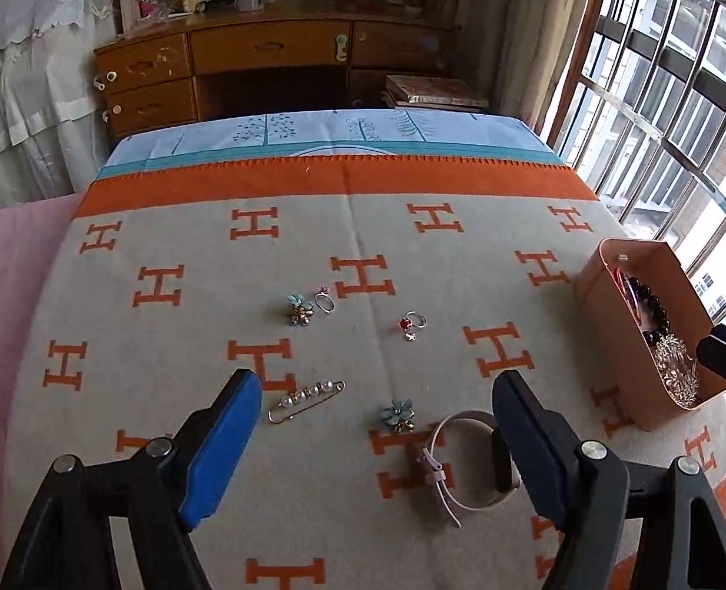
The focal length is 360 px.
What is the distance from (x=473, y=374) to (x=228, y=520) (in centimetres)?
18.9

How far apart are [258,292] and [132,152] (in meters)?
0.34

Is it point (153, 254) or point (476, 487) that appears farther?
point (153, 254)

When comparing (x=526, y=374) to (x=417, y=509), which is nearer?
(x=417, y=509)

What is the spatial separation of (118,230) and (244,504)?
294 mm

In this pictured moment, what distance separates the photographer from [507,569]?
160 mm

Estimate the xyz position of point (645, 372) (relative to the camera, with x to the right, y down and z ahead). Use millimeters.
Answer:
(213, 61, 209)

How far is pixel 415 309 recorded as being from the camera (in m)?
0.28

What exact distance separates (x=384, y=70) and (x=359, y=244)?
0.94 m

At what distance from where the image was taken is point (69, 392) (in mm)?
204

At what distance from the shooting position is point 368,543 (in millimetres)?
173

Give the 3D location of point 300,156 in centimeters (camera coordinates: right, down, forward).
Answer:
(-7.4, -16.0, 39.7)

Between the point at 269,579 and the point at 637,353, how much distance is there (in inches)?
11.64

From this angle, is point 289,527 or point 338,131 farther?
point 338,131

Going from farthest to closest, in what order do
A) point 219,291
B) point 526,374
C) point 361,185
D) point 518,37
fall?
point 518,37
point 361,185
point 219,291
point 526,374

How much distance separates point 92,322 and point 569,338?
40.2cm

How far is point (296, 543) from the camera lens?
170 millimetres

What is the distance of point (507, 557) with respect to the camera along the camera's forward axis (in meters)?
0.17

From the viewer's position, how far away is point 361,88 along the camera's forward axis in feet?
3.34

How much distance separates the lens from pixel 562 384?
0.24m

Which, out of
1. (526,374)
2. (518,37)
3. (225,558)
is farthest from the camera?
(518,37)

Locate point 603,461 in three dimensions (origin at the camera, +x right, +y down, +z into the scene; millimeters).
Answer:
(55, 39, 63)

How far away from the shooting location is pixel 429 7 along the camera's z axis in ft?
3.33
